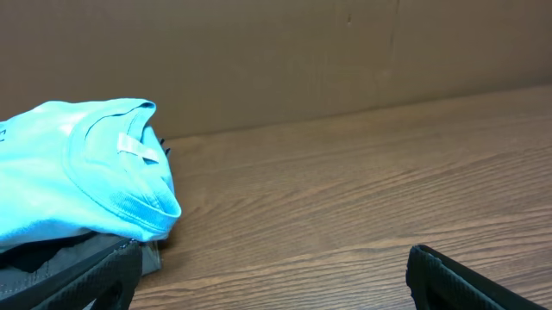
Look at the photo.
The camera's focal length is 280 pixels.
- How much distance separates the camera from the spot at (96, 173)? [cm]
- roughly 26.5 centimetres
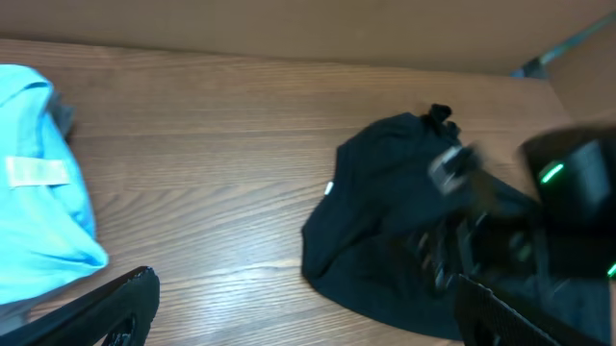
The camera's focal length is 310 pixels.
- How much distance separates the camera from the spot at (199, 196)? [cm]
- roughly 44.6 centimetres
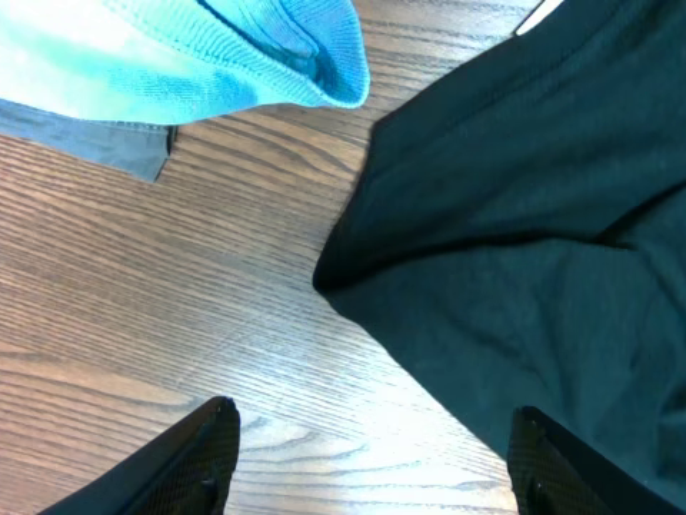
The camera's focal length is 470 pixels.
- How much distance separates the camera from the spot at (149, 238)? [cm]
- roughly 24.2 centimetres
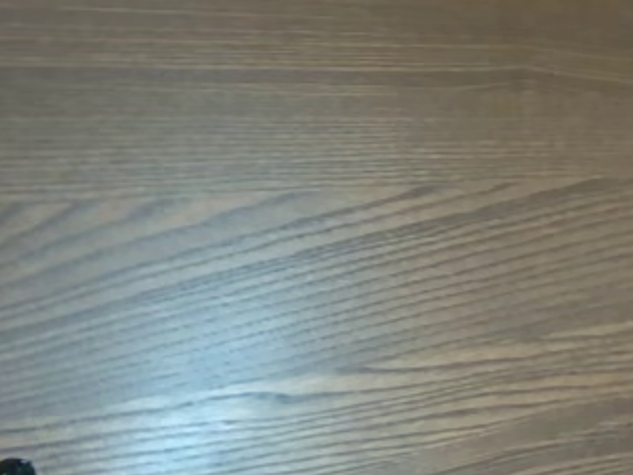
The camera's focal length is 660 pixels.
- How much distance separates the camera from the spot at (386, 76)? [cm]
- roughly 49.9 centimetres
